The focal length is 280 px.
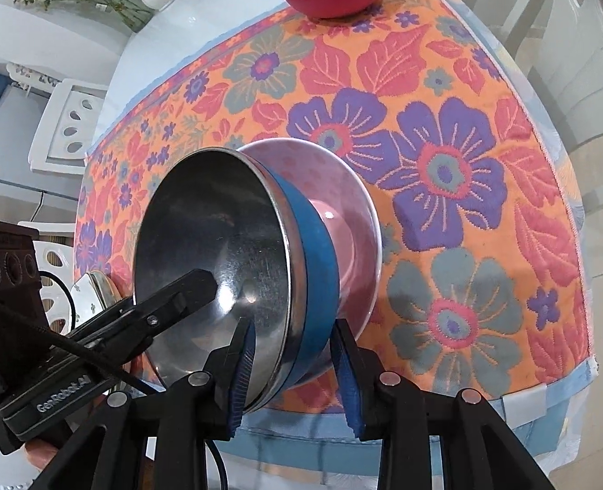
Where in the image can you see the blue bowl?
[315,262]

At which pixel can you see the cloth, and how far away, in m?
(463, 118), 0.169 m

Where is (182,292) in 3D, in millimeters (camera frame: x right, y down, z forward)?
(-59, 23, 128)

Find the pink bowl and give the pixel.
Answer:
[352,207]

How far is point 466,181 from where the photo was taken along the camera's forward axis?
16.6 cm

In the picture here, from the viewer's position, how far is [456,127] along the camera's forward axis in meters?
0.172

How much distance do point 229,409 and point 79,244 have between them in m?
0.572

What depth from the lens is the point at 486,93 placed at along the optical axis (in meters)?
0.160

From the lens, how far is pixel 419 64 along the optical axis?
0.190 metres

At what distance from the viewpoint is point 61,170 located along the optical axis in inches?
20.24

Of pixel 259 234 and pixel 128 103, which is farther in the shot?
pixel 128 103

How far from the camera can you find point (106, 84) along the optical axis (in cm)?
64.9

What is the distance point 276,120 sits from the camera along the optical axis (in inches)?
9.77

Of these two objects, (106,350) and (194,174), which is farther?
(194,174)

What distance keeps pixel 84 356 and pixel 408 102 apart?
0.258 m

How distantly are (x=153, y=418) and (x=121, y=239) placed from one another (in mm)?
367

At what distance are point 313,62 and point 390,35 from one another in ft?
0.285

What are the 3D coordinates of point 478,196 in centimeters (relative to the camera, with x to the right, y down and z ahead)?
(12.4, -3.5, 16.2)

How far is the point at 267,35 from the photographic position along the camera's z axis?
11.02 inches

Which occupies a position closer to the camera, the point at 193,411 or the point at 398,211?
the point at 193,411
